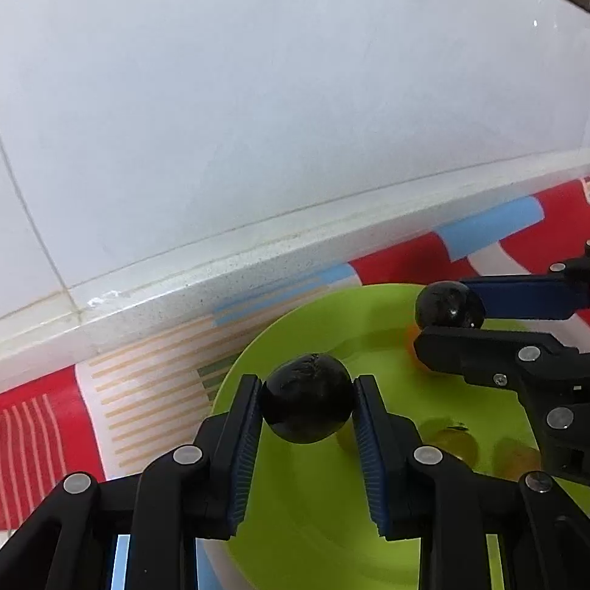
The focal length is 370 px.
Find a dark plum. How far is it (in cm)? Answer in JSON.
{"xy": [309, 404], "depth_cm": 10.0}
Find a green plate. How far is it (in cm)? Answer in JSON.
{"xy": [312, 541], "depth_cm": 14.5}
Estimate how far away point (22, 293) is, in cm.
18.0
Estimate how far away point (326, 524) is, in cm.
15.4
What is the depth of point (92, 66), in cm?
13.0
